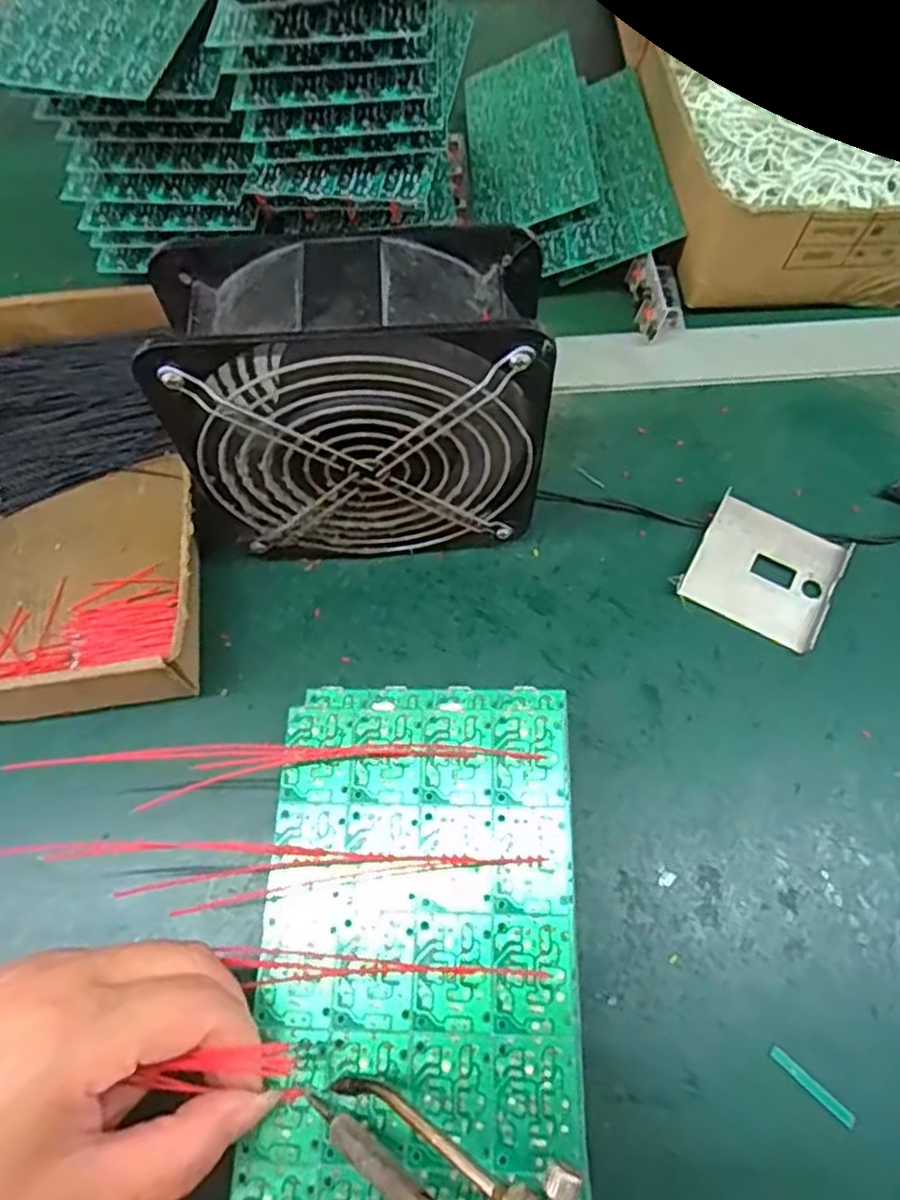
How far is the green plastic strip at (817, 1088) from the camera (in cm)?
28.5
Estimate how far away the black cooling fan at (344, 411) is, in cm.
32.7
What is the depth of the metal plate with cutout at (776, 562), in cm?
37.2
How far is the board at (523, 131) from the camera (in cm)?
48.6
